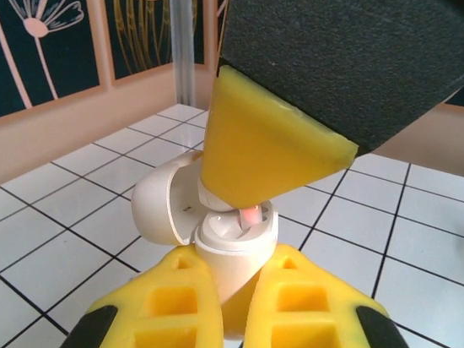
1. Does the lid at x=169, y=211 fit in 33 millimetres of space side to side? Write 1 for yes and 0 for no.
1
2. What's the distance from my viewpoint to the lid at x=169, y=211? (in millimeters) Reply in plain English.
Around 80 millimetres.
